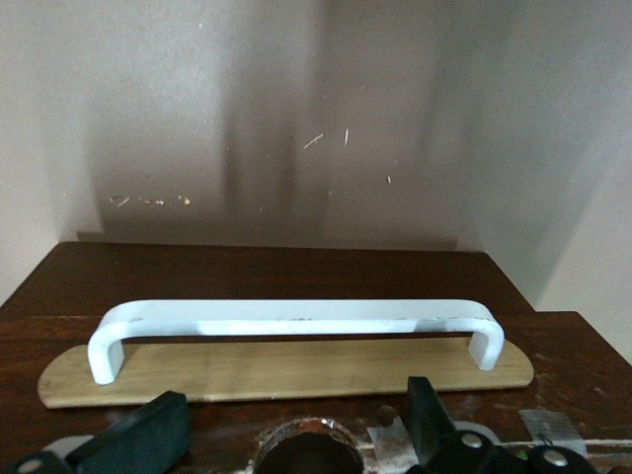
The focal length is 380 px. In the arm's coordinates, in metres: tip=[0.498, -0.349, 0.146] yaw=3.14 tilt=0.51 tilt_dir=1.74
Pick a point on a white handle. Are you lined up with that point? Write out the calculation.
White handle: at (150, 316)
Spot straight below the gripper: (284, 212)
Error right in the image ≈ -0.055 m
Error up in the image ≈ 0.034 m, after correcting for the viewing angle (in raw pixels, the point is below the landing spot)
Image right, in the arm's axes = (cos(yaw), sin(yaw)) = (cos(3.14), sin(3.14)) = (-1.000, 0.002)
Image up, in the arm's axes = (-sin(yaw), cos(yaw)) = (-0.002, -1.000)
Move = error right * image right + error up * image up = -0.055 * (-1.000, 0.002) + 0.034 * (-0.002, -1.000) = (0.055, -0.034) m
Target = tip + move = (0.498, -0.349) + (0.055, -0.034) = (0.553, -0.383) m
Distance to move = sqrt(0.055^2 + (-0.034)^2) = 0.065 m
Lined up (within 0.02 m)? 0.065 >= 0.02, so no
